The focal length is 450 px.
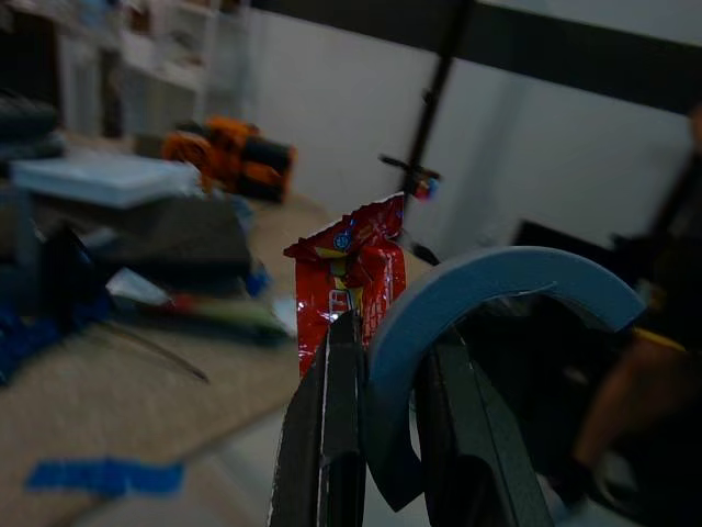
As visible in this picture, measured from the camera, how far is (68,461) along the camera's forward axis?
225mm

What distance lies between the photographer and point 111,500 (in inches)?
8.37

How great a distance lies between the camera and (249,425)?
0.273m

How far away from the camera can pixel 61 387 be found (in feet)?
0.869

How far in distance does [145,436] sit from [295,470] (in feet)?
0.736

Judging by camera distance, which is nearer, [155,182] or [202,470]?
[202,470]

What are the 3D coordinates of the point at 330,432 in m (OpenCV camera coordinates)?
(-0.003, 0.026, 0.068)

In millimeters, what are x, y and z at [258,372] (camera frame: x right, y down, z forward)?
(-66, 81, 315)

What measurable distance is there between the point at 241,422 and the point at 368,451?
219 millimetres

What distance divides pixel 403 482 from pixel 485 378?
2.5 centimetres

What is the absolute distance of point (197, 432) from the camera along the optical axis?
260mm

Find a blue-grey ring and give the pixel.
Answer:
(482, 295)

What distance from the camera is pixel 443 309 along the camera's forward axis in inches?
3.14

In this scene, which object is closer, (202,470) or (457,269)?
(457,269)

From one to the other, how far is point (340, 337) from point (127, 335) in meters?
0.271

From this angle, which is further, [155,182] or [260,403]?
[155,182]

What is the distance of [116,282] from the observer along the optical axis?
0.309m

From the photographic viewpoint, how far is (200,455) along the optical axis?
0.246m

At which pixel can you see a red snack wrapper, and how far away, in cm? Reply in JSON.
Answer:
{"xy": [353, 267], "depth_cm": 12.6}
